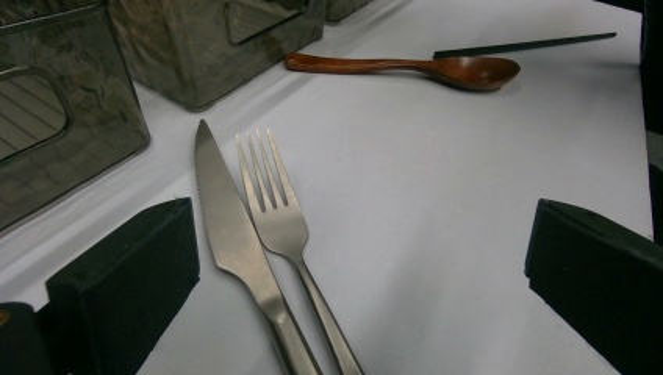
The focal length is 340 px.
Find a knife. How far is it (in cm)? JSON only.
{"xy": [233, 238], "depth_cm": 15.5}
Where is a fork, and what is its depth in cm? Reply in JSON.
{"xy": [282, 230], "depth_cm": 16.5}
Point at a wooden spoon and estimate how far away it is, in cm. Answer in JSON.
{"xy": [471, 74], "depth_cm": 25.9}
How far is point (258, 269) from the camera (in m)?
0.15
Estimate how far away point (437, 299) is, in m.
0.15
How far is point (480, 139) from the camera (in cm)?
22.9
